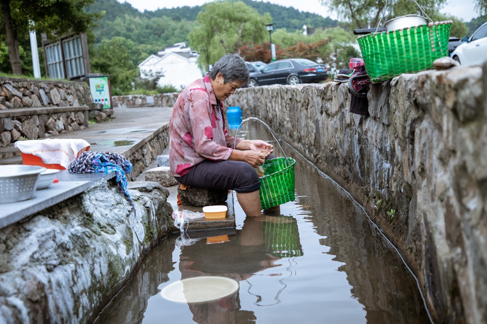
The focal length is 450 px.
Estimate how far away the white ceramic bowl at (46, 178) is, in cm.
240.2
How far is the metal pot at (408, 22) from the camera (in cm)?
311.5
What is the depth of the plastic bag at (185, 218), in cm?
378.3
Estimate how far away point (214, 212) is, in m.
3.748
